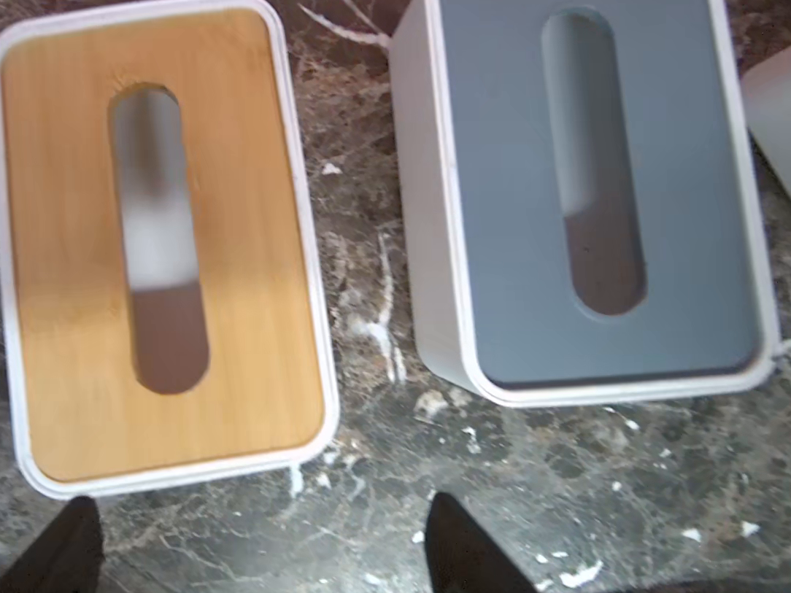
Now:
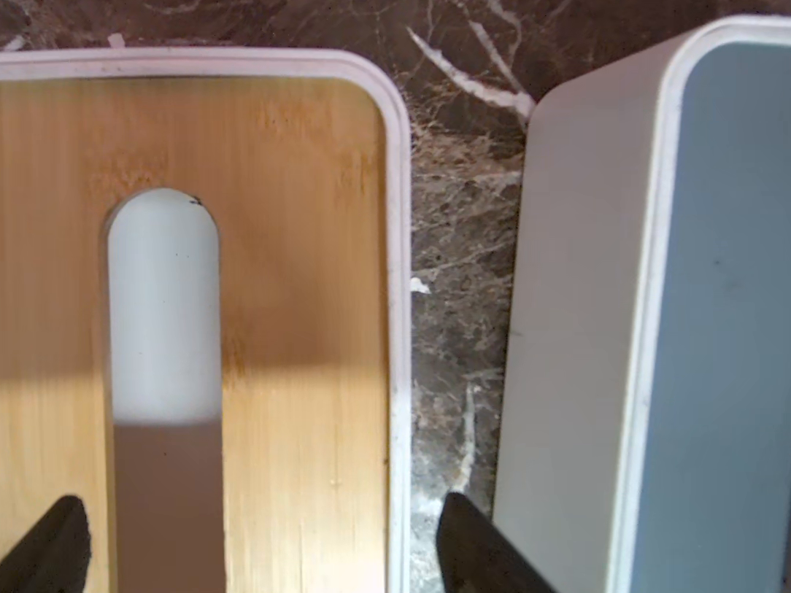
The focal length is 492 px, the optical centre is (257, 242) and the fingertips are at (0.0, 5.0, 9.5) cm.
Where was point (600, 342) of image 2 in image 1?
[433, 151]
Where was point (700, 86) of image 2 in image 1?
out of view
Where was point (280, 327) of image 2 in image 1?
[221, 153]
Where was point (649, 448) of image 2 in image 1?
[462, 193]
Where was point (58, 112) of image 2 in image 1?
[77, 49]
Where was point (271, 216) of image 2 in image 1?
[209, 90]
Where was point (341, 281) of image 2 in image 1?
[255, 121]
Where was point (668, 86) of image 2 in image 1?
out of view
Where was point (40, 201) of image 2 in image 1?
[71, 105]
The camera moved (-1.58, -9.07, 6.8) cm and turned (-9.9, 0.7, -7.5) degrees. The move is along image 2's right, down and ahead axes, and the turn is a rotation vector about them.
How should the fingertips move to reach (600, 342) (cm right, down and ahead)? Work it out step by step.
Same point in image 1: (433, 151)
Lens distortion: small
With the camera's turn undone = (433, 151) rotated by (9.9, -0.7, 7.5) degrees = (450, 85)
Shift in y = 85 - 342 = -257 px
Pixels from centre = 85 - 242 = -157 px
Depth = (focal length · move down - pixels from centre · move ahead) / shift = (492 · (-9.07) - (-157) · 6.8) / (-257) = (-4462.44 - (-1067.6)) / (-257) = -3394.84 / (-257) = 13.2 cm
Right of the camera ≈ 9.2 cm
Down from the camera ≈ 2.5 cm
From the fingertips = (right, down, depth) - fingertips = (9.2, 2.5, 13.2) - (0.0, 5.0, 9.5) = (9.2, -2.5, 3.7) cm
Between the fingers? no
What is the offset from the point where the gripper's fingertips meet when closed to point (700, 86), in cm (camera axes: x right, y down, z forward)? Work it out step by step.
Same point in image 1: out of view, so can't triangulate
Depth ≈ 12.5 cm
Right of the camera ≈ 11.3 cm
Down from the camera ≈ -3.7 cm
From the fingertips = (right, down, depth) - fingertips = (11.3, -3.7, 12.5) - (0.0, 5.0, 9.5) = (11.3, -8.7, 3.0) cm
Between the fingers? no
